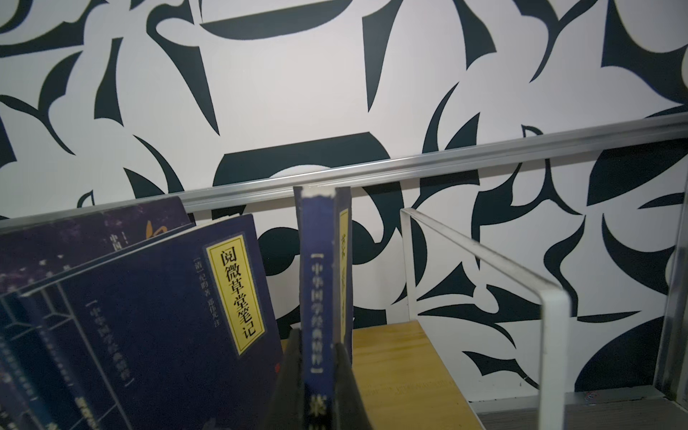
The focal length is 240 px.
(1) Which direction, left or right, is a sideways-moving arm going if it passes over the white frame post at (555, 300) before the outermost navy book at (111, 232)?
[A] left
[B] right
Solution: A
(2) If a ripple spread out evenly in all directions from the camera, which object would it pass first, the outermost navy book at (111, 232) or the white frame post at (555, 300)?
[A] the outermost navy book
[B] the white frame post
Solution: B
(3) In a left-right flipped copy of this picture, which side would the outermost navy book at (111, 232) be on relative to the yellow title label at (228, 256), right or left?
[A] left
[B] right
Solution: B
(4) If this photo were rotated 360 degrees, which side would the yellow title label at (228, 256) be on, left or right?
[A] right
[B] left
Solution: B
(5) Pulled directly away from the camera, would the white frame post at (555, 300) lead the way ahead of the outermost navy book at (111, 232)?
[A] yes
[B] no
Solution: B
